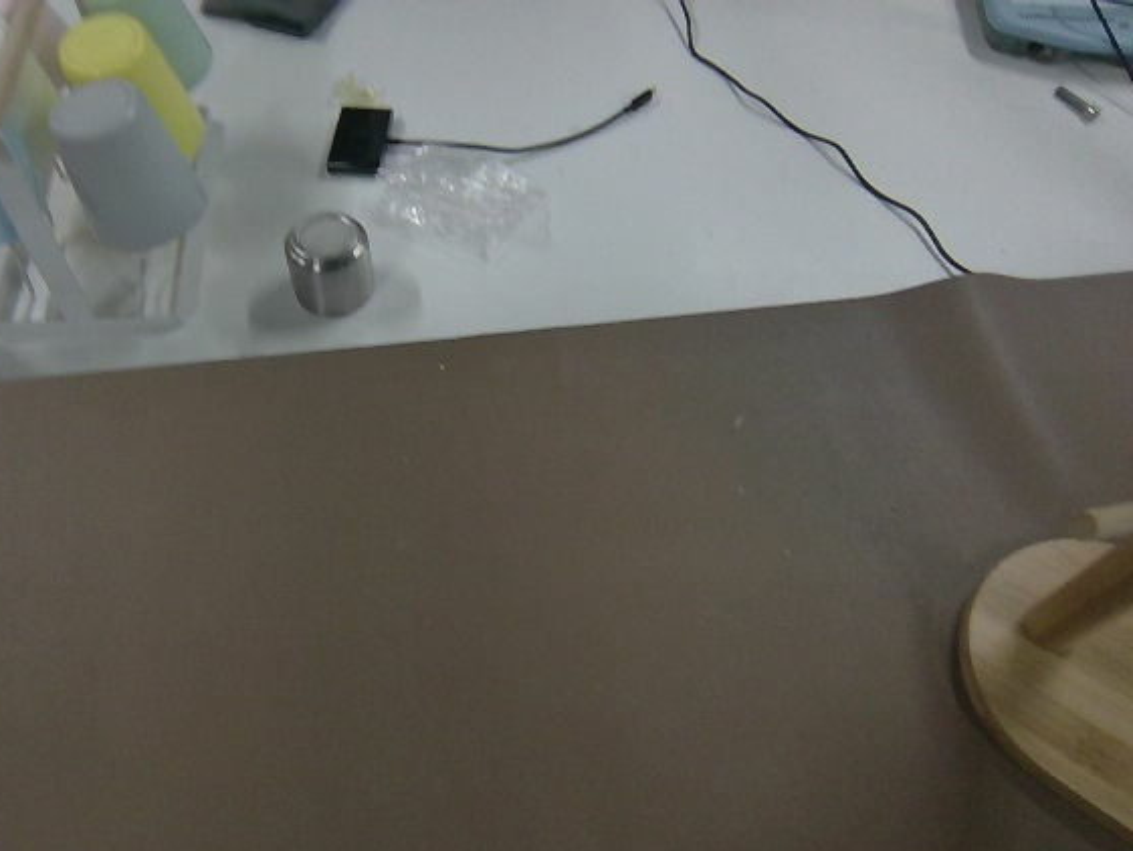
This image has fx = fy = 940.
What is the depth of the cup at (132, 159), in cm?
58.0
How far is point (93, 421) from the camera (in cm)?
54.1
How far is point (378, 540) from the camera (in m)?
0.490
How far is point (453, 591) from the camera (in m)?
0.468
